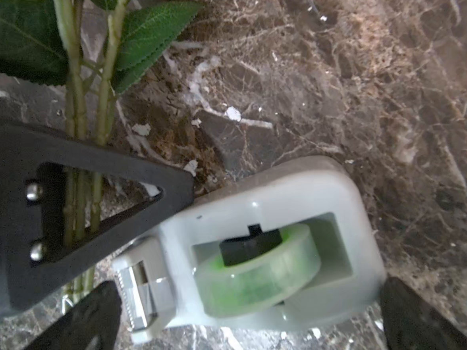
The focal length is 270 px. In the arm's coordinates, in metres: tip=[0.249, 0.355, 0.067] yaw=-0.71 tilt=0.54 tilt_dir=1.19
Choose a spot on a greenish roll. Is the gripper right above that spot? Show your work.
Greenish roll: at (243, 288)
Where the gripper would land: (251, 292)
Error right in the picture ≈ -0.002 m
Error up in the picture ≈ 0.001 m
Picture right, in the arm's axes = (cos(yaw), sin(yaw)) = (cos(-0.71), sin(-0.71)) = (0.758, -0.652)
Picture up, in the arm's axes = (-sin(yaw), cos(yaw)) = (0.652, 0.758)
Move = error right × picture right + error up × picture up = -0.002 × (0.758, -0.652) + 0.001 × (0.652, 0.758) = (-0.001, 0.002) m
Goal = tip + move = (0.249, 0.355) + (-0.001, 0.002) = (0.248, 0.357) m
Distance to move = √((-0.001)² + 0.002²) = 0.002 m
Lined up (within 0.02 m)? 0.002 < 0.02, so yes
